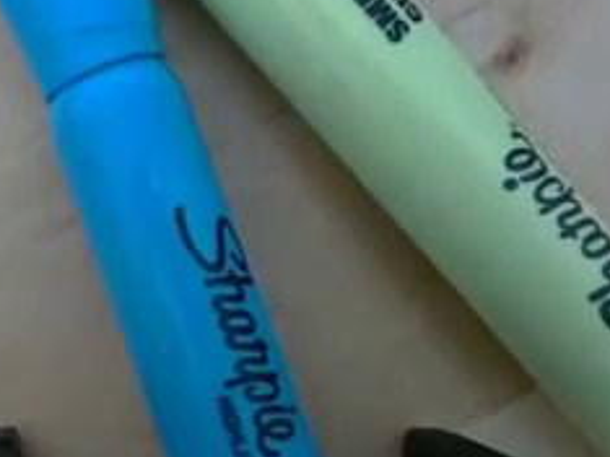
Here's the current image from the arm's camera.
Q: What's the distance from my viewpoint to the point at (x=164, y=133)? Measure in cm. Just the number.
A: 8.7
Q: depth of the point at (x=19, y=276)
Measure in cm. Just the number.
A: 9.7
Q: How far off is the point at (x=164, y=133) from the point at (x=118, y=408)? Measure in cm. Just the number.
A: 3.4
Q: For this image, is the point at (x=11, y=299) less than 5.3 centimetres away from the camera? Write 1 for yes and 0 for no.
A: 0
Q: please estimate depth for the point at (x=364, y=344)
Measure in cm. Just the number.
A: 10.4
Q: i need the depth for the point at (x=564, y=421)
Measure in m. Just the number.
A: 0.107
